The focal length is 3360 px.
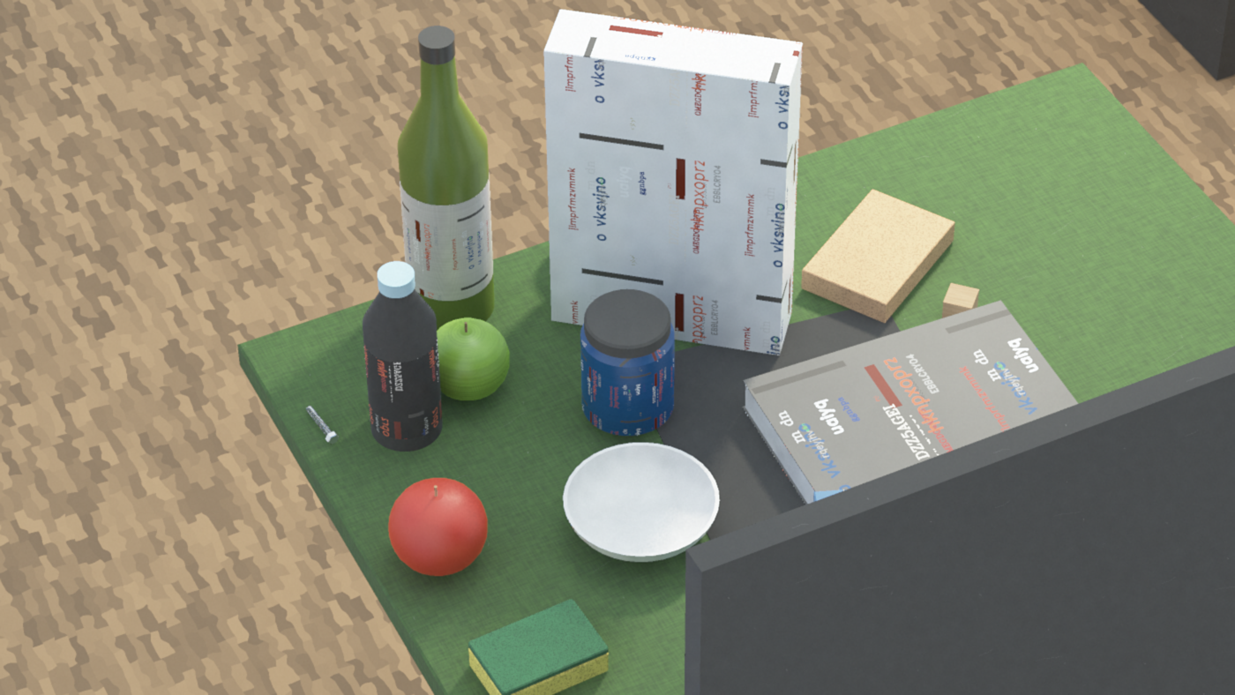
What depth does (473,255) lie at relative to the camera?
2882mm

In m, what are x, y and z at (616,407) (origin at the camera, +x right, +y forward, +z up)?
(-0.001, 2.814, -0.050)

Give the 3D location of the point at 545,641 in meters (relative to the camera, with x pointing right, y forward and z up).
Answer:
(-0.057, 2.644, -0.231)

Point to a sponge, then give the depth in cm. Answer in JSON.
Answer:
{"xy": [540, 653], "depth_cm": 263.6}

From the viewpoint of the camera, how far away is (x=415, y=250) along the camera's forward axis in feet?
9.451

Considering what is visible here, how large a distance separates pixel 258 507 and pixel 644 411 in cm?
124.1

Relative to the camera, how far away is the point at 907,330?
2887 millimetres

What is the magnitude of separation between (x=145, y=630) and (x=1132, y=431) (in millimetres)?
1997

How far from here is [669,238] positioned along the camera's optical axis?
112.04 inches

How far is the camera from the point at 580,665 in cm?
263.6

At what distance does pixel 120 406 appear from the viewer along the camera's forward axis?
409.2 cm

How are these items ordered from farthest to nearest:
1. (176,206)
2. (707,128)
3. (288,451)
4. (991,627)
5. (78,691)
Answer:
1. (176,206)
2. (288,451)
3. (78,691)
4. (707,128)
5. (991,627)

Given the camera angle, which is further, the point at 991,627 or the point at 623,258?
the point at 623,258

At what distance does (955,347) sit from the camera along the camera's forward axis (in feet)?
9.421

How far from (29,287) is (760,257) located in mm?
1652

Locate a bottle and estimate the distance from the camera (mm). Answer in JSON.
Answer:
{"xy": [401, 363], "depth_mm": 2762}

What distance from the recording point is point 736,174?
277.9 cm

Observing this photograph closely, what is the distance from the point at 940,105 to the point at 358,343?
1.723 metres

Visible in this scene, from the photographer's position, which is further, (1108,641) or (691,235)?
(691,235)
